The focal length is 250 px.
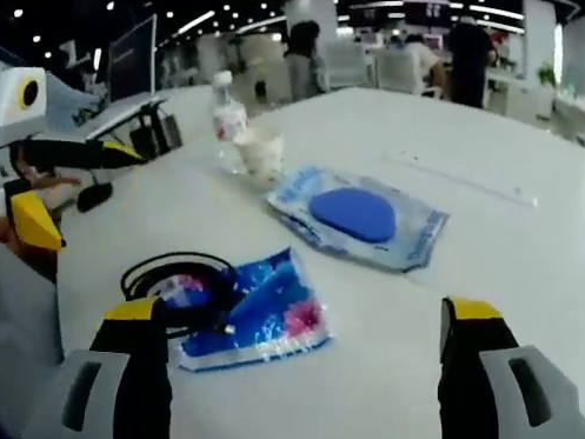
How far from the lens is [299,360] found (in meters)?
0.171

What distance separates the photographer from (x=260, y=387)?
15.5cm

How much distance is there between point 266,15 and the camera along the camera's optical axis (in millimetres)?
3767

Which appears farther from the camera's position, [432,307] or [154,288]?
[154,288]

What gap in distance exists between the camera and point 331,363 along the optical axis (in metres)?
0.166

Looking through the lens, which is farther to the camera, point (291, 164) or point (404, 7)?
point (404, 7)

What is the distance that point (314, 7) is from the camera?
138.28 inches

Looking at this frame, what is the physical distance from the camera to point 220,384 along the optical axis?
15.7 cm

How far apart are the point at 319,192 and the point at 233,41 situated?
5199 mm

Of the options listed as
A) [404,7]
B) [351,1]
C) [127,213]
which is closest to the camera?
[127,213]

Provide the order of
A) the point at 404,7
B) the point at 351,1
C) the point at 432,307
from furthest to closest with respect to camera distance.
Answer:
1. the point at 351,1
2. the point at 404,7
3. the point at 432,307

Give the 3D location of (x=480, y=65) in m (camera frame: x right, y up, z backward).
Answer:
(1.723, 1.355, -1.459)

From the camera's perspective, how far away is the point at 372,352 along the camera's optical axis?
166 mm

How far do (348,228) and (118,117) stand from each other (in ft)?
1.909

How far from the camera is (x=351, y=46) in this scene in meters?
2.262

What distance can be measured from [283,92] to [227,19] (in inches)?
83.52

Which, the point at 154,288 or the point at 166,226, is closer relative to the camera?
the point at 154,288

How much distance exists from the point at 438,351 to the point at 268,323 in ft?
0.455

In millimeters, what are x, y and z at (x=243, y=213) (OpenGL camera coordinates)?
(-66, 7, -330)

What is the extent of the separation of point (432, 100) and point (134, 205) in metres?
0.980

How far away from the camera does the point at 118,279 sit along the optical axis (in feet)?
0.817

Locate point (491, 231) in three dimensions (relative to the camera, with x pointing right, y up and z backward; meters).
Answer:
(0.241, -0.022, -0.235)

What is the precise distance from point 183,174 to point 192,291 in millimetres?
307
